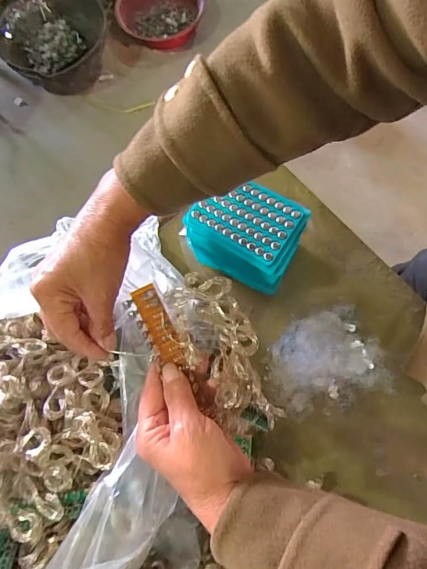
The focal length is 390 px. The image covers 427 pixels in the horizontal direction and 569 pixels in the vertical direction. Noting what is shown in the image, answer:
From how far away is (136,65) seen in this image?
63.09 inches

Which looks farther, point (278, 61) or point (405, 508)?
point (405, 508)

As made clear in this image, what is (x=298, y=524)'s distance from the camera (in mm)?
257

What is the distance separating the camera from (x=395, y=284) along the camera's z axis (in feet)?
1.833

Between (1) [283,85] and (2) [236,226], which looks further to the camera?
(2) [236,226]

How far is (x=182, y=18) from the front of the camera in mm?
1645

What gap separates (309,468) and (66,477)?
305 millimetres

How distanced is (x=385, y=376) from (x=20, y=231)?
140.4cm

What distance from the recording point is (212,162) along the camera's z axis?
285mm

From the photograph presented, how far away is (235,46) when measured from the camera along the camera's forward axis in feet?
0.864

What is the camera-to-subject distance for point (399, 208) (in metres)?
1.365

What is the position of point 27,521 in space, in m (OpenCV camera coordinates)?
(-0.152, 0.194, 0.337)

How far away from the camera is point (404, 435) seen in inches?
19.96

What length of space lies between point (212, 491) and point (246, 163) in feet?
0.788

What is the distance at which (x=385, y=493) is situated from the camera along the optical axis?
1.610 feet

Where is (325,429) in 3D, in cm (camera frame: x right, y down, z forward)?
(15.0, 19.2, 51.7)

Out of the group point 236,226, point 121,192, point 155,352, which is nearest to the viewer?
point 121,192

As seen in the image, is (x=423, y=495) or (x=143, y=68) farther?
(x=143, y=68)

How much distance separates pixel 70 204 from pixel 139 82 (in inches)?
23.05

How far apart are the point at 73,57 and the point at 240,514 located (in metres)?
1.805

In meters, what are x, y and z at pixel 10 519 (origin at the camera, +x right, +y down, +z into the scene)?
(-0.165, 0.191, 0.335)

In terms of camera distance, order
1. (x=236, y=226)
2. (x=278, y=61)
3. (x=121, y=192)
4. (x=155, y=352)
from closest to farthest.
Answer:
(x=278, y=61)
(x=121, y=192)
(x=155, y=352)
(x=236, y=226)

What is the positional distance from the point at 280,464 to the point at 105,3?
1.866 m
